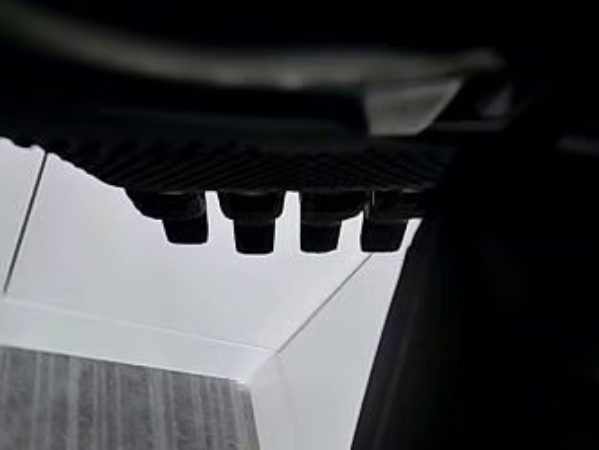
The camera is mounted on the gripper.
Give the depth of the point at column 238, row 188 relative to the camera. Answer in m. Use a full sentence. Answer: Along the camera's viewing axis, the point at column 238, row 188 is 0.078 m out.
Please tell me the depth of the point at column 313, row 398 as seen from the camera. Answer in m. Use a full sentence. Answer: In camera coordinates, the point at column 313, row 398 has a depth of 0.694 m.
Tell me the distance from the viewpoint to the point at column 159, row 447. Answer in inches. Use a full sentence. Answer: The z-distance from the camera to the point at column 159, row 447 is 26.6 in.
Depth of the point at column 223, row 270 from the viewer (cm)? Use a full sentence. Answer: The point at column 223, row 270 sits 66.2 cm from the camera.
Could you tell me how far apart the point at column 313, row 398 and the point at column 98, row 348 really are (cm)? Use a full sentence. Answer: As the crow flies, the point at column 313, row 398 to the point at column 98, row 348 is 30.3 cm.
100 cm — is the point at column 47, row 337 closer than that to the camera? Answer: yep
